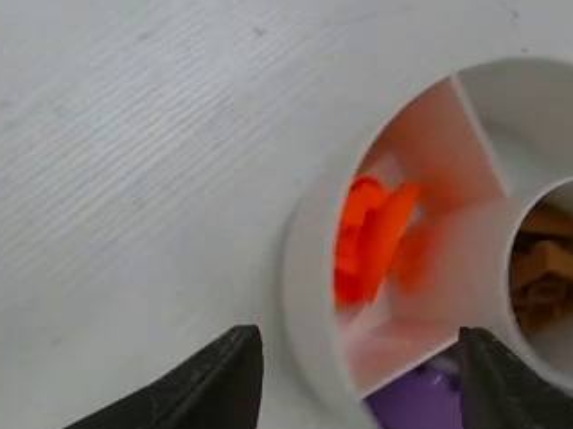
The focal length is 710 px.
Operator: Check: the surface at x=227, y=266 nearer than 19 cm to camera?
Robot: No.
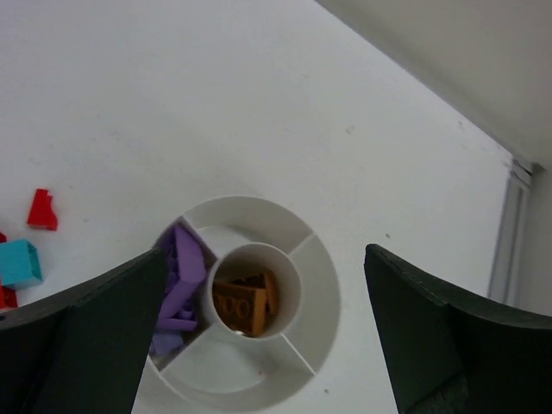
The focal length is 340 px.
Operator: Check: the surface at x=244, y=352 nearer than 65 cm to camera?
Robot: Yes.
